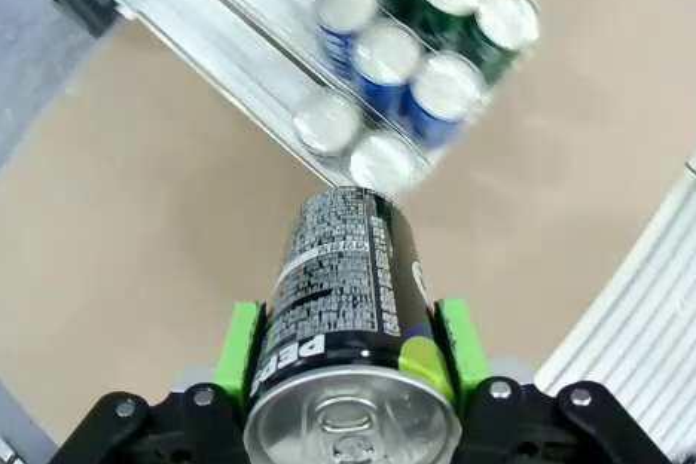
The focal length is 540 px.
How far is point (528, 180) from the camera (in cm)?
51.9
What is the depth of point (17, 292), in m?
0.53
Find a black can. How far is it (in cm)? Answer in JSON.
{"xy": [353, 417], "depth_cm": 10.4}
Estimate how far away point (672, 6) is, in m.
0.54
